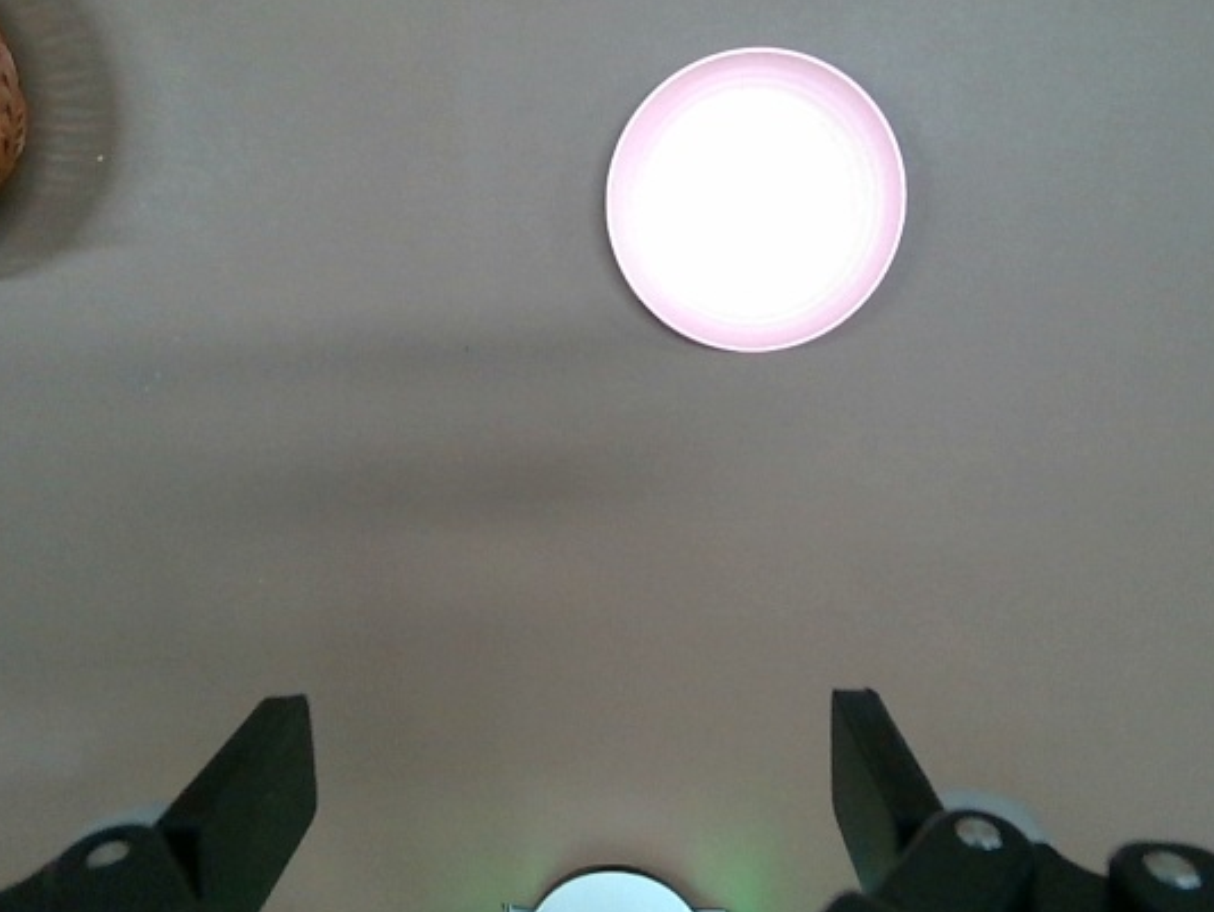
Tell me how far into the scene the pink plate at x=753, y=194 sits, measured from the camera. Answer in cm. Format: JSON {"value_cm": 59.1}
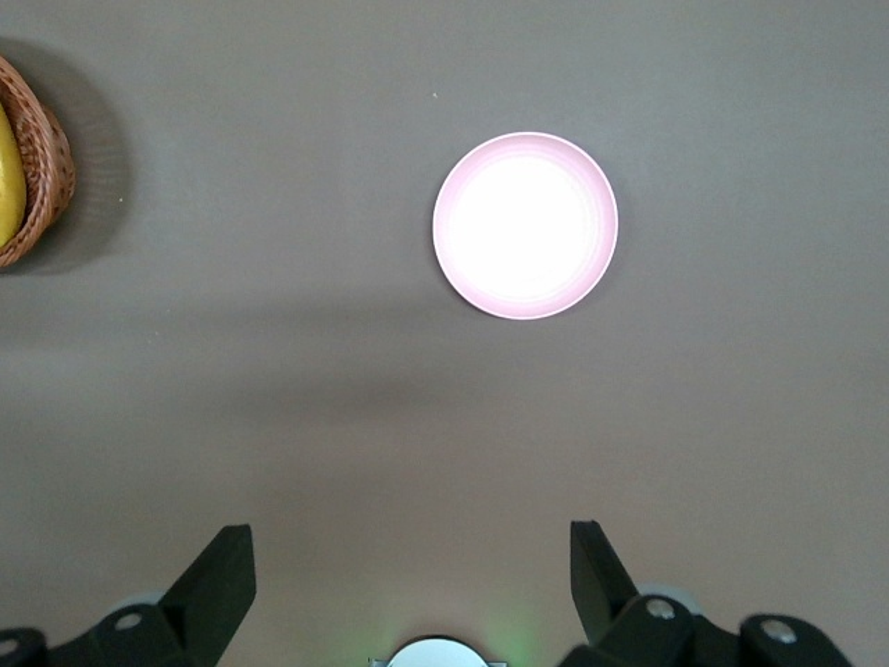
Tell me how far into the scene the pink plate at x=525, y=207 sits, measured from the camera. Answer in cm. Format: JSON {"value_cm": 58.2}
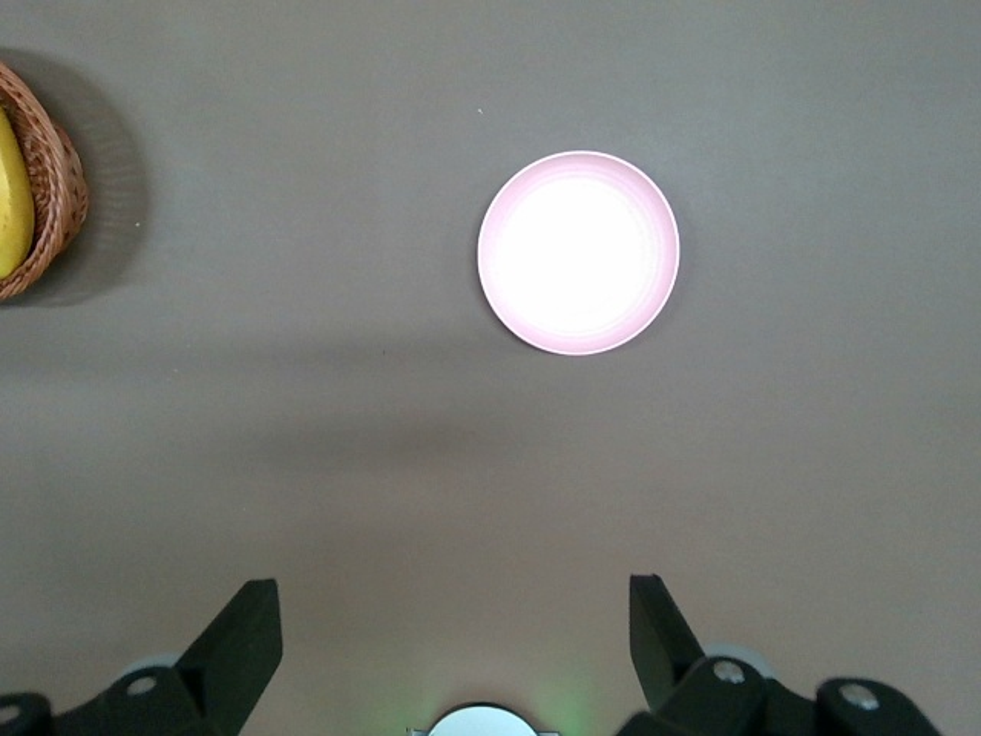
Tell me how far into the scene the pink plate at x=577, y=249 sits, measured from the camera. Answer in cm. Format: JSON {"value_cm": 59.2}
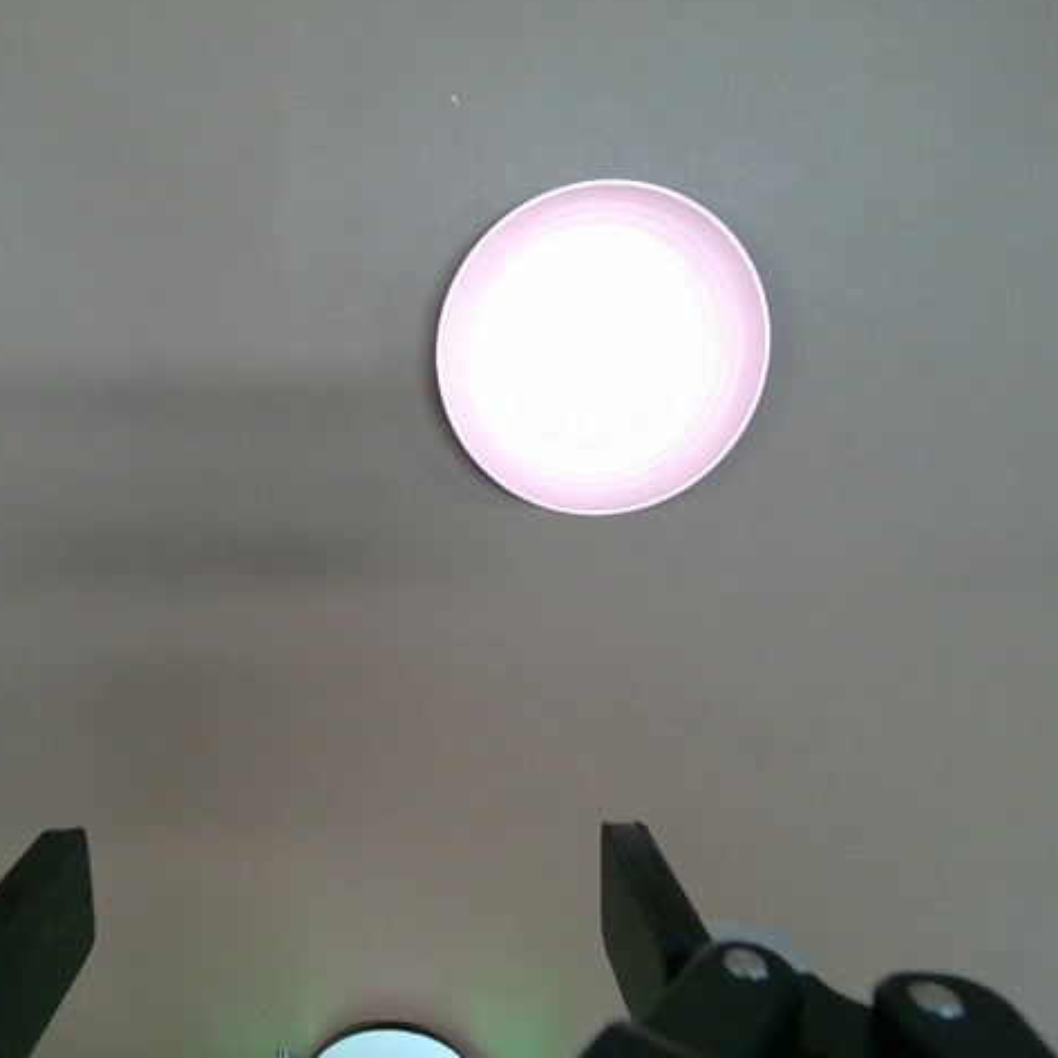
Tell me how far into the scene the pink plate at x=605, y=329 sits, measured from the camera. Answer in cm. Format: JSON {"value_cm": 52.3}
